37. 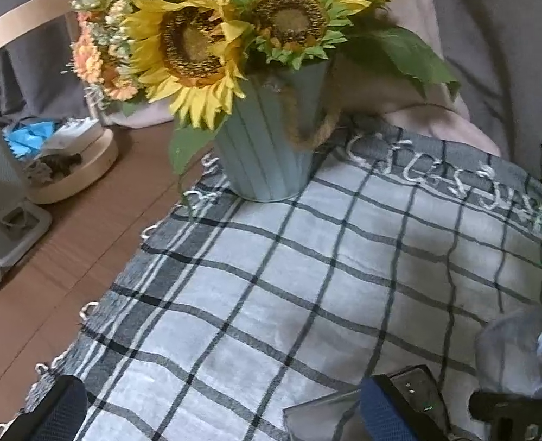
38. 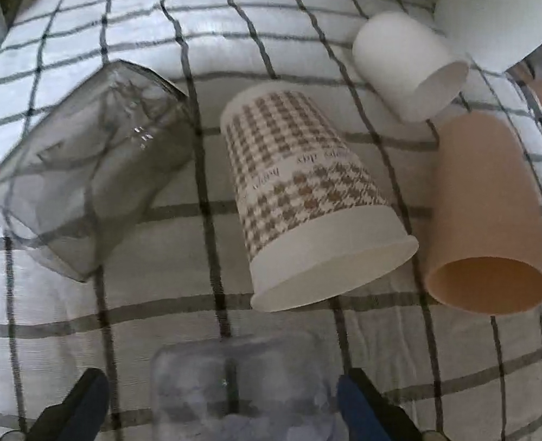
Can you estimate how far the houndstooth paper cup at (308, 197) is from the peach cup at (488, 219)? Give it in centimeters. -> Roughly 9.0 centimeters.
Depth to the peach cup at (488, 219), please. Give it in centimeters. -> Roughly 13.3 centimeters.
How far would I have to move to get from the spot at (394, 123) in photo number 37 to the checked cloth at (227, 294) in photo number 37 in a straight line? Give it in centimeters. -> Roughly 30.9 centimeters.
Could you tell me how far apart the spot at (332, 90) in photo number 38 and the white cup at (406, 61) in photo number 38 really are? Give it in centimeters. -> Roughly 6.1 centimeters.
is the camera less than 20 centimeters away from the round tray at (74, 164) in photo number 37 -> No.
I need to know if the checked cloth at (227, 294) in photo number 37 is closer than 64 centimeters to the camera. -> Yes.
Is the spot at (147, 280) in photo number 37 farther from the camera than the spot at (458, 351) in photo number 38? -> Yes.
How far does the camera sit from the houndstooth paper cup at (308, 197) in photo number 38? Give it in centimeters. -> Roughly 11.6 centimeters.
